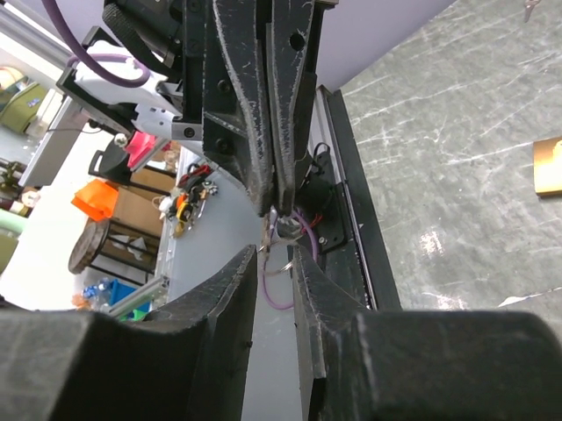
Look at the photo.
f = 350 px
Need to know if point (513,178) is further from the camera than point (224,351). Return a boolean.

true

Estimate the distance from the camera to point (318,199).

approx. 22.0 inches

Tell me the distance from the viewpoint to point (127,217).

approx. 86.3 inches

Would you say point (441,396) is behind point (404,159), depth-wise, from the camera's view? Return a boolean.

false

I want to know how far point (513,178) is from point (323,203).

approx. 10.4 inches

how far between point (224,351) and point (318,199)

approx. 18.9 inches

